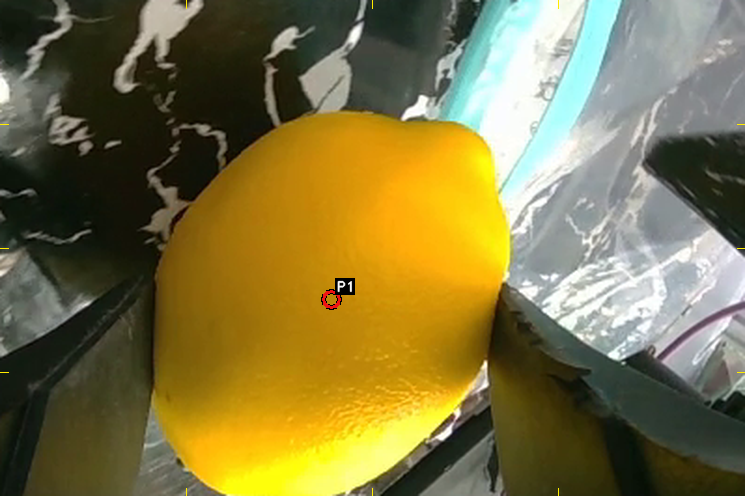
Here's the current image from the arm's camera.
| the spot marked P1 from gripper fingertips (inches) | 1.1 |
